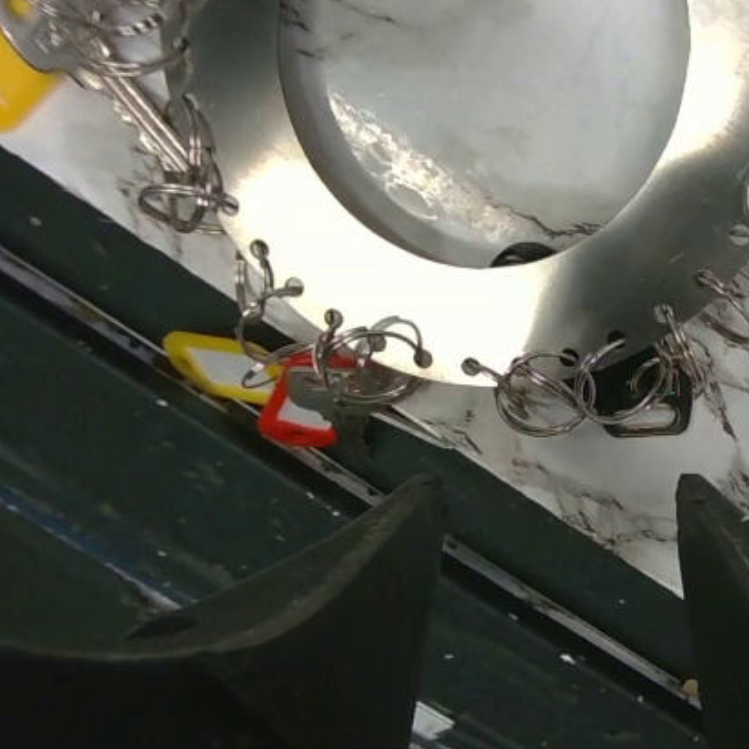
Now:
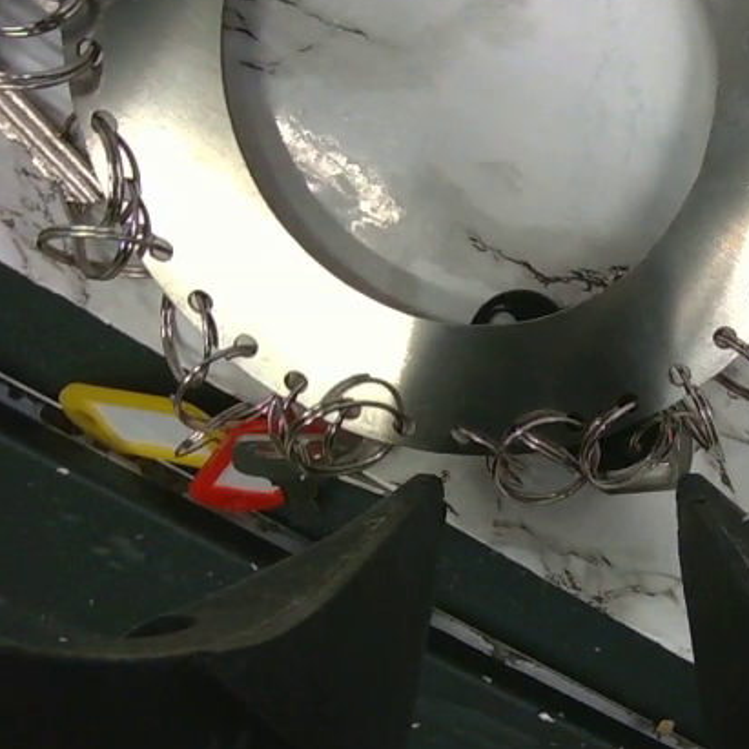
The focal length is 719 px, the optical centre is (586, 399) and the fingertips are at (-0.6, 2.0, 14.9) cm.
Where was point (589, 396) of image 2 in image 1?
[581, 333]
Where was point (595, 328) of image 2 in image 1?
[585, 270]
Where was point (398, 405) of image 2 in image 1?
[417, 340]
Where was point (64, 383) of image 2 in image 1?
[167, 331]
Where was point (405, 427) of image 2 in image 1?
[423, 360]
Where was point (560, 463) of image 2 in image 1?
[558, 396]
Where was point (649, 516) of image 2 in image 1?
[655, 461]
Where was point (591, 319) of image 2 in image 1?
[582, 261]
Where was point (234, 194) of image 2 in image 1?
[288, 159]
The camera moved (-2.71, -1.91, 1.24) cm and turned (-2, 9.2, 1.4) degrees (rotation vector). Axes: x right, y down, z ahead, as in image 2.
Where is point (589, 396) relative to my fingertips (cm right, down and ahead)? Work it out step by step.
Same point in image 1: (581, 333)
Lens distortion: small
With the camera's turn undone = (581, 333) rotated by (2, -9.2, -1.4) degrees = (462, 308)
Parallax in x = 462 − 589 = -127 px
Pixels from centre = 462 − 586 = -124 px
Depth = (focal length × move right − pixels from centre × move ahead) ÷ parallax = (719 × (-2.71) − (-124) × 1.24) ÷ (-127) = (-1948.49 − (-153.76)) ÷ (-127) = -1794.73 ÷ (-127) = 14.1 cm
Right of the camera = (x − centre x) × depth ÷ focal length = (589 − 586) × 14.1 ÷ 719 = 0.1 cm
Down from the camera = (y − centre y) × depth ÷ focal length = (396 − 399) × 14.1 ÷ 719 = -0.1 cm
From the fingertips = (right, down, depth) − fingertips = (0.1, -0.1, 14.1) − (-0.6, 2.0, 14.9) = (0.7, -2.1, -0.8) cm
Between the fingers? no
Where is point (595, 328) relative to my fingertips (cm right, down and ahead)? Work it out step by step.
Same point in image 1: (585, 270)
Lens distortion: small
With the camera's turn undone = (585, 270) rotated by (2, -9.2, -1.4) degrees = (465, 243)
Parallax in x = 465 − 595 = -130 px
Pixels from centre = 465 − 586 = -121 px
Depth = (focal length × move right − pixels from centre × move ahead) ÷ parallax = (719 × (-2.71) − (-121) × 1.24) ÷ (-130) = (-1948.49 − (-150.04)) ÷ (-130) = -1798.45 ÷ (-130) = 13.8 cm
Right of the camera = (x − centre x) × depth ÷ focal length = (595 − 586) × 13.8 ÷ 719 = 0.2 cm
Down from the camera = (y − centre y) × depth ÷ focal length = (328 − 399) × 13.8 ÷ 719 = -1.4 cm
From the fingertips = (right, down, depth) − fingertips = (0.2, -1.4, 13.8) − (-0.6, 2.0, 14.9) = (0.8, -3.4, -1.1) cm
Between the fingers? no
